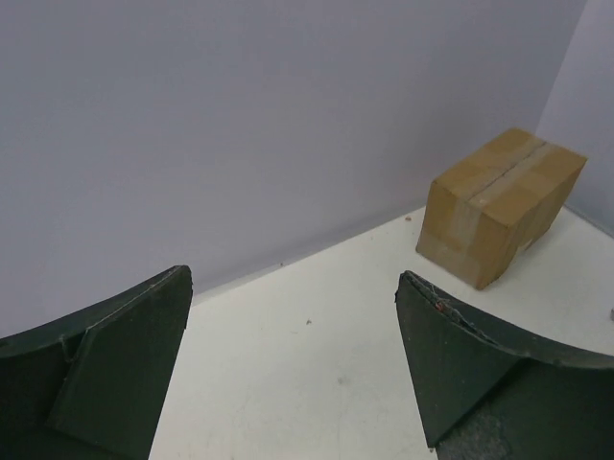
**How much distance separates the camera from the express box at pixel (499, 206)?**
22.3 inches

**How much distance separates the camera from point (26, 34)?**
14.6 inches

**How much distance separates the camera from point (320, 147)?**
24.9 inches

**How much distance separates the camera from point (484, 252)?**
23.9 inches

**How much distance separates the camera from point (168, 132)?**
19.7 inches

